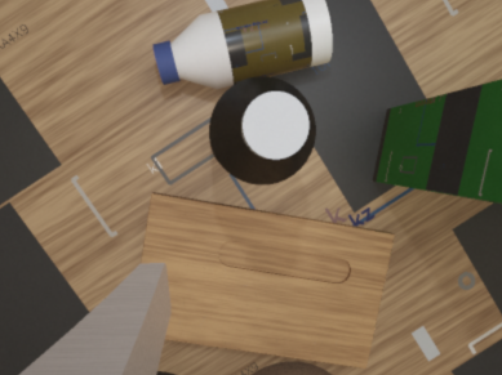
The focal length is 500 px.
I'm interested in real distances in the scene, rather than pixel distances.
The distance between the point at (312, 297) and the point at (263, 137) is 22.5 cm.
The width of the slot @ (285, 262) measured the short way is 2.2 cm.
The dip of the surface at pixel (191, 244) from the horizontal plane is 0°.
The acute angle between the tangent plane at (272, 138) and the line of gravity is 90°.
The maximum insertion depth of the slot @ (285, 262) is 0.5 cm.
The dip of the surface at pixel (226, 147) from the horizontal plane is 65°.
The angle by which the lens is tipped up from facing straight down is 6°.
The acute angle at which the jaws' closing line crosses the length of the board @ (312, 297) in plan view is 12°.
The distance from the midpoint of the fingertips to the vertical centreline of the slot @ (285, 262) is 7.6 cm.
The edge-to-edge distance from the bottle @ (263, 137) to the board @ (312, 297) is 2.6 cm.
